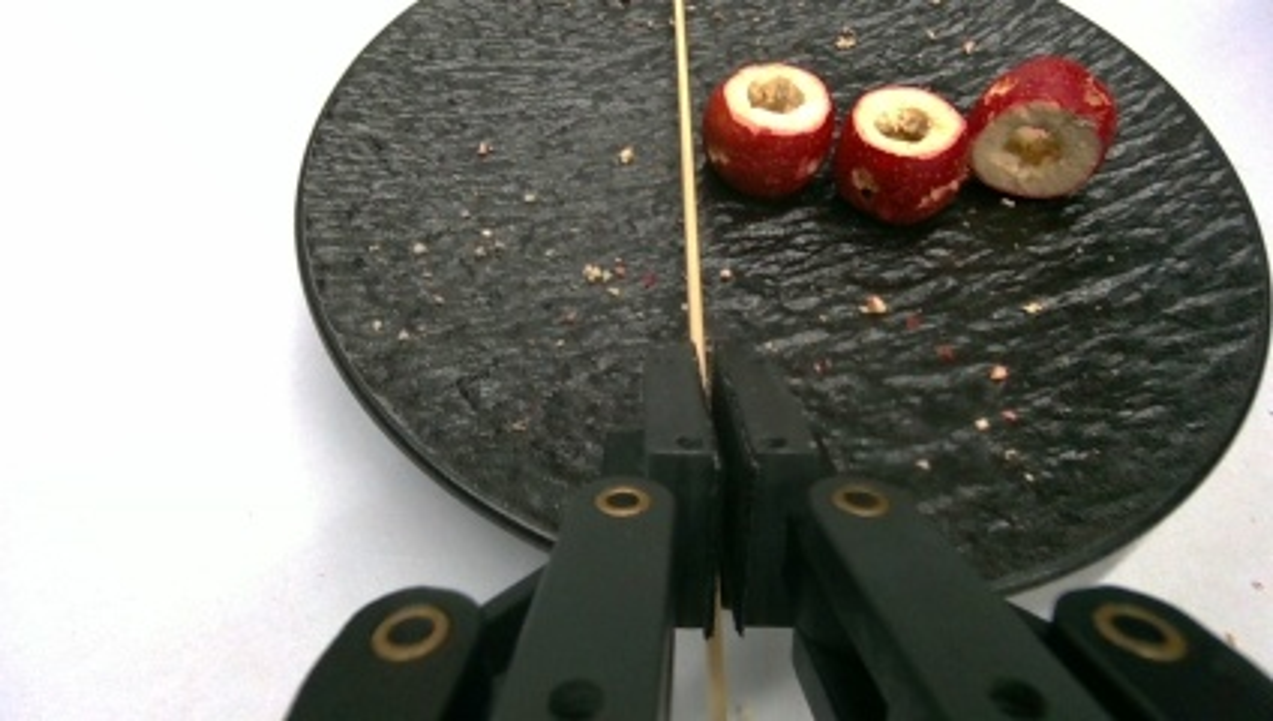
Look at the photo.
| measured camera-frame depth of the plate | 149 millimeters |
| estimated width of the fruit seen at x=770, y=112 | 29 millimeters |
